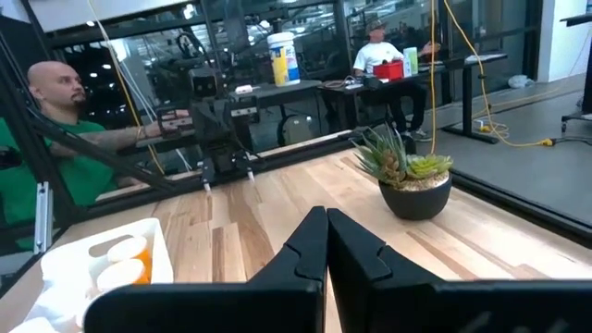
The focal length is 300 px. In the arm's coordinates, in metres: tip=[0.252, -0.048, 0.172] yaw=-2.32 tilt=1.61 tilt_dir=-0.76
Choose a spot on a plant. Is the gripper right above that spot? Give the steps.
Plant: pixel (395, 167)
Spot straight below the gripper: below the image
Error right in the image ≈ 0.102 m
Error up in the image ≈ 0.297 m
Image right, in the arm's axes = (cos(yaw), sin(yaw)) = (cos(-2.32), sin(-2.32)) = (-0.681, -0.732)
Image up, in the arm's axes = (-sin(yaw), cos(yaw)) = (0.732, -0.681)
Move = error right * image right + error up * image up = 0.102 * (-0.681, -0.732) + 0.297 * (0.732, -0.681) = (0.148, -0.277) m
New position = tip + move = (0.252, -0.048) + (0.148, -0.277) = (0.400, -0.325) m
Distance to move = sqrt(0.148^2 + (-0.277)^2) = 0.314 m
Lined up (within 0.02 m)? 0.314 >= 0.02, so no
